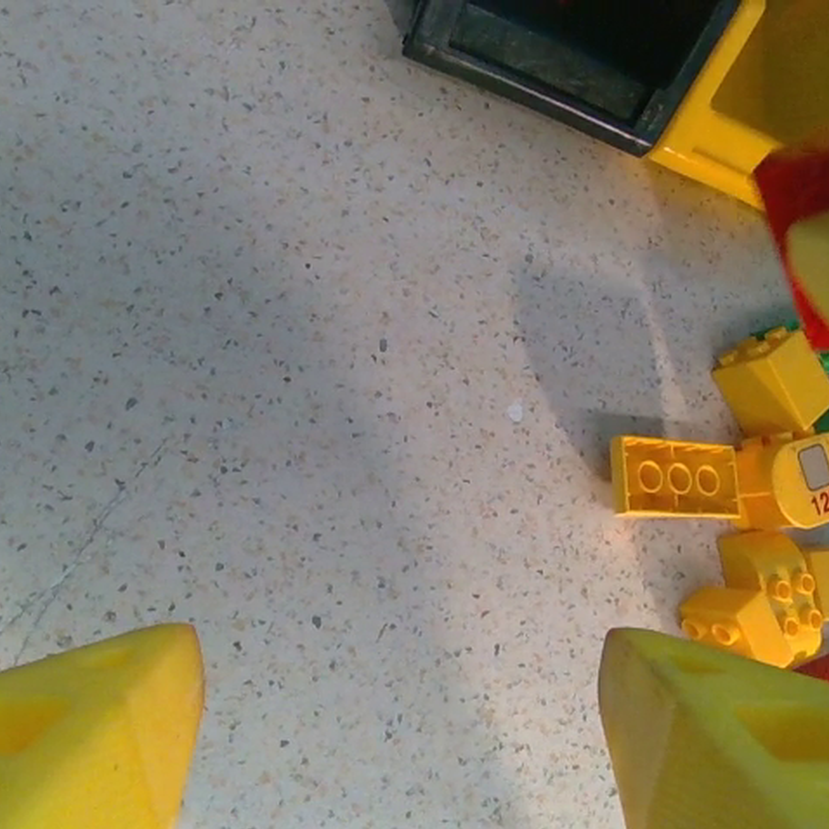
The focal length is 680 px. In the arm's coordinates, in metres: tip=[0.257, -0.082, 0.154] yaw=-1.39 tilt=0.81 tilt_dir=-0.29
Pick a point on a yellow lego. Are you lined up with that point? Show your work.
Yellow lego: at (677, 477)
Spot straight below the gripper: (215, 609)
Offset right in the picture ≈ 0.186 m
Offset up in the picture ≈ 0.052 m
Picture right, in the arm's axes = (cos(yaw), sin(yaw)) = (cos(-1.39), sin(-1.39)) = (0.180, -0.984)
Picture up, in the arm's axes = (-sin(yaw), cos(yaw)) = (0.984, 0.180)
Move = offset right * picture right + offset up * picture up = 0.186 * (0.180, -0.984) + 0.052 * (0.984, 0.180) = (0.085, -0.174) m
New position = tip + move = (0.257, -0.082) + (0.085, -0.174) = (0.342, -0.256) m
Distance to move = sqrt(0.085^2 + (-0.174)^2) = 0.194 m
Lined up (within 0.02 m)? 0.194 >= 0.02, so no
